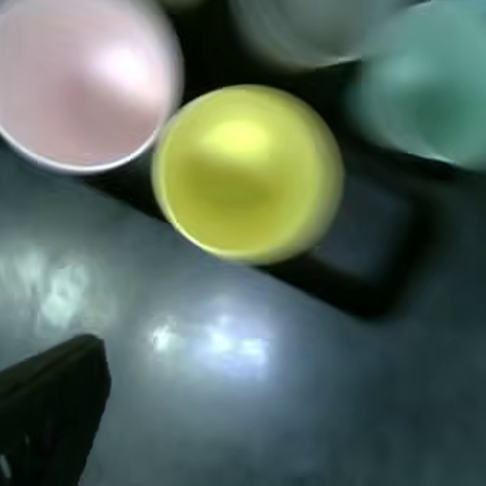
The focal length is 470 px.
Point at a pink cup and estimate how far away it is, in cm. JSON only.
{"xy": [75, 49], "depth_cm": 18.7}
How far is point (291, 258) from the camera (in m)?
0.292
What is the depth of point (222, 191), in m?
0.203
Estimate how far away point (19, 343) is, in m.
0.267
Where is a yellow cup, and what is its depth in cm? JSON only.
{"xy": [246, 165], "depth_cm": 20.3}
